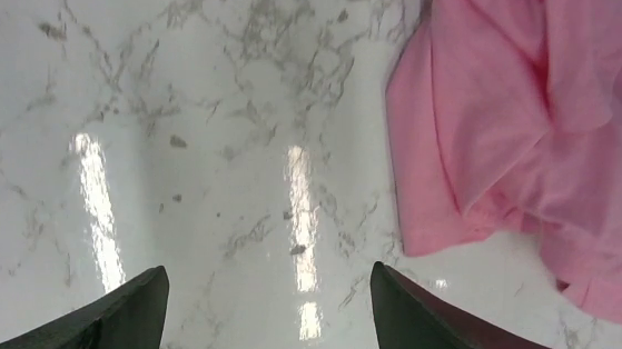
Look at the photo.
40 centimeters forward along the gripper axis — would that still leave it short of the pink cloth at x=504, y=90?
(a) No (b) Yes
a
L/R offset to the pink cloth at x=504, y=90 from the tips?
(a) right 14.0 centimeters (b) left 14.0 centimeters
a
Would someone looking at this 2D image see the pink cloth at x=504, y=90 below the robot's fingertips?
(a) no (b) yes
a
